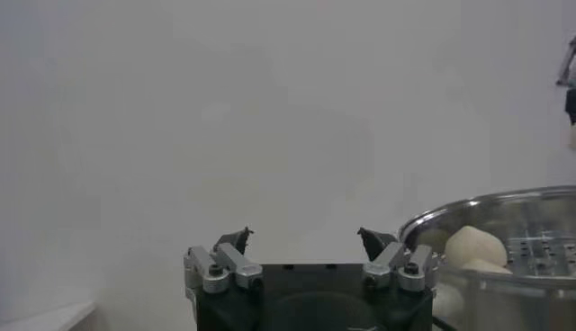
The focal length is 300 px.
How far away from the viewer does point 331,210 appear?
681 mm

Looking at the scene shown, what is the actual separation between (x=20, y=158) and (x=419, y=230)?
0.798m

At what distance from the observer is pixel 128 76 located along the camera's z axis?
625 mm

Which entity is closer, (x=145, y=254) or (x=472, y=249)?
(x=472, y=249)

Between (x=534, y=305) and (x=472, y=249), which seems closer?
(x=534, y=305)

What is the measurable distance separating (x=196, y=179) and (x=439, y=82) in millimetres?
590

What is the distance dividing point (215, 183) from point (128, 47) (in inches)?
13.45

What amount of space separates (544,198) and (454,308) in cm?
26.9

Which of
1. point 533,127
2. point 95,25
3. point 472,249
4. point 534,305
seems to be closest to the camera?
point 534,305

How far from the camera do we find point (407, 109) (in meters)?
0.670

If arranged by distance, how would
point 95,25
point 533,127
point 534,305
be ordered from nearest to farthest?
point 534,305 < point 95,25 < point 533,127

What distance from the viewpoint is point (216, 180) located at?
659mm

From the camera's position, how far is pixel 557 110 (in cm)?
69.3

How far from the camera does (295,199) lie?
26.53 inches

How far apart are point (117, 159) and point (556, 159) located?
1016mm

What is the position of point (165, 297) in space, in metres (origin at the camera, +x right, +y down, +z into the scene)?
(-0.287, 0.301, 0.679)

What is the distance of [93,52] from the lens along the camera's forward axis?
61.5 centimetres

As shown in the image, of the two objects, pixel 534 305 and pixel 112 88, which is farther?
pixel 112 88

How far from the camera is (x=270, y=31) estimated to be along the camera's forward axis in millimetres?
636

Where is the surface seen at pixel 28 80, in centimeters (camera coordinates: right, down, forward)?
(-54.5, -18.0, 61.2)

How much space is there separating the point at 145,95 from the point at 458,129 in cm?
70.5

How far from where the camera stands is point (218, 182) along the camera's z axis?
66.0 centimetres

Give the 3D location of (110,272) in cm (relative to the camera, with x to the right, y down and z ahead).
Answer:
(-40.6, 23.8, 66.5)
